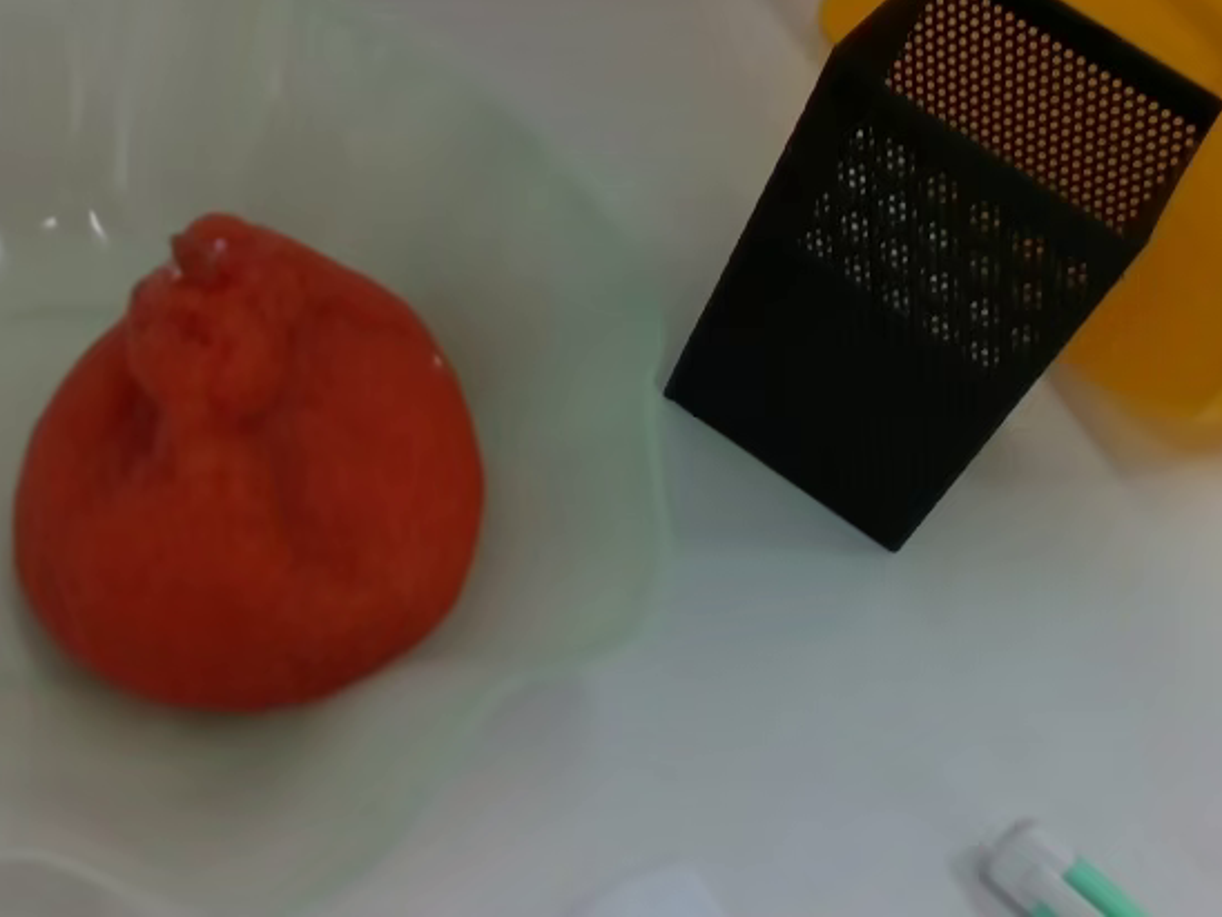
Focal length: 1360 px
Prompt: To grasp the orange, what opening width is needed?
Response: 8.0 cm

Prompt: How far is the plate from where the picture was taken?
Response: 29.6 cm

